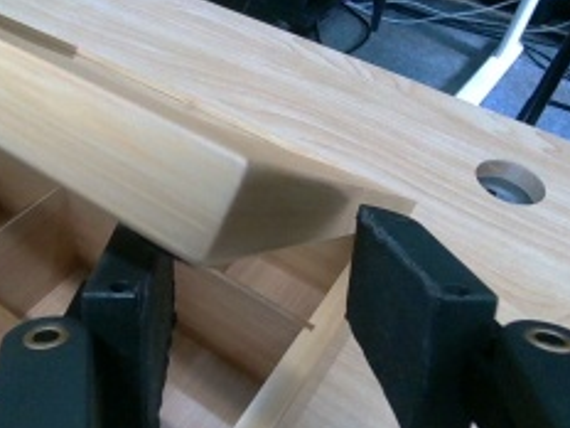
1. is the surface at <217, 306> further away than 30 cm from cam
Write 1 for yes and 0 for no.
0
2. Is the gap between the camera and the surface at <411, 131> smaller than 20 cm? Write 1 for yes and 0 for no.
0
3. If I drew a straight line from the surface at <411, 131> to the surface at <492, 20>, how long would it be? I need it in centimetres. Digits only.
179.2
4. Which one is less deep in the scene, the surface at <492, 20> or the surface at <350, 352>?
surface at <350, 352>
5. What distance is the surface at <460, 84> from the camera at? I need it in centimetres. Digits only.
173.5
